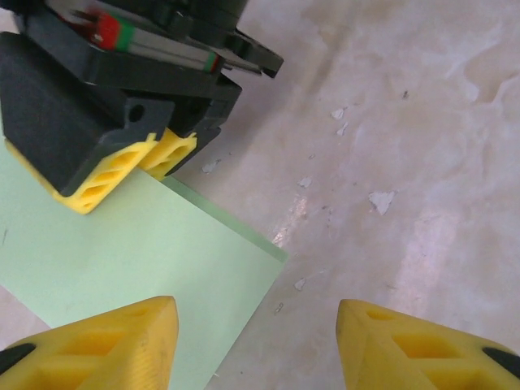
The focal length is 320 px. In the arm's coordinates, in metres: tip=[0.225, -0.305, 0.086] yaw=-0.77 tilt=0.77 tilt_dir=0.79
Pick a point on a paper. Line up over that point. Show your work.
Paper: at (147, 244)
Going straight down, the gripper lands at: (256, 310)
Error right in the picture: about -0.047 m
Error up in the picture: about 0.027 m
Picture right, in the arm's axes = (cos(yaw), sin(yaw)) = (cos(-0.77), sin(-0.77)) = (0.718, -0.696)
Picture up, in the arm's axes = (-sin(yaw), cos(yaw)) = (0.696, 0.718)
Move = error right * picture right + error up * picture up = -0.047 * (0.718, -0.696) + 0.027 * (0.696, 0.718) = (-0.015, 0.052) m
Target = tip + move = (0.225, -0.305) + (-0.015, 0.052) = (0.210, -0.253) m
Distance to move = sqrt((-0.015)^2 + 0.052^2) = 0.054 m
Lined up before the move (within 0.02 m)? 0.054 >= 0.02, so no
